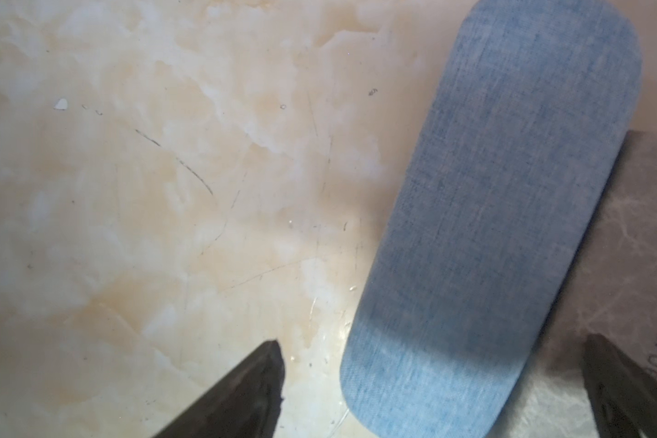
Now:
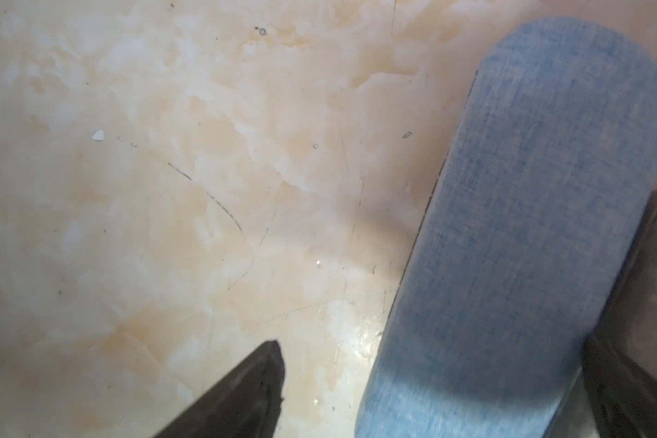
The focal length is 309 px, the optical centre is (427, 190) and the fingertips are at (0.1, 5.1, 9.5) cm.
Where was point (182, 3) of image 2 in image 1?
out of view
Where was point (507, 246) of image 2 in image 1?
[472, 190]
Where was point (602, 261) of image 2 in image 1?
[566, 209]
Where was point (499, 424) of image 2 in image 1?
[466, 367]
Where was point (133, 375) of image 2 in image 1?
[109, 345]
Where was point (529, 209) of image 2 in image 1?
[493, 155]
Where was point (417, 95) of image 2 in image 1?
[381, 52]
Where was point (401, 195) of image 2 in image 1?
[369, 151]
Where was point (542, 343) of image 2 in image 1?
[506, 287]
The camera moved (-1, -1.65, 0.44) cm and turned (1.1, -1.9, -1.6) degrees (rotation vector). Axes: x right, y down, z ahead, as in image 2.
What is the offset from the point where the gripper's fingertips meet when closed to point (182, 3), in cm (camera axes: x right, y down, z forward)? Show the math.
Match in image 1: out of view, so can't triangulate
Depth: about 14.7 cm
Right of the camera: about -11.7 cm
Down from the camera: about -8.3 cm
From the fingertips = (right, down, depth) - fingertips = (-11.7, -8.3, 14.7) - (0.1, 5.1, 9.5) = (-11.8, -13.4, 5.2) cm
Between the fingers? no
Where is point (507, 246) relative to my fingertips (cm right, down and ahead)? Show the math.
Match in image 1: (472, 190)
Lens distortion: small, but non-square pixels can throw off triangulation
Depth: about 9.4 cm
Right of the camera = (x - centre x) * depth / focal length = (507 - 427) * 9.4 / 309 = 2.4 cm
Down from the camera = (y - centre y) * depth / focal length = (246 - 190) * 9.4 / 309 = 1.7 cm
From the fingertips = (right, down, depth) - fingertips = (2.4, 1.7, 9.4) - (0.1, 5.1, 9.5) = (2.3, -3.4, -0.1) cm
Between the fingers? no
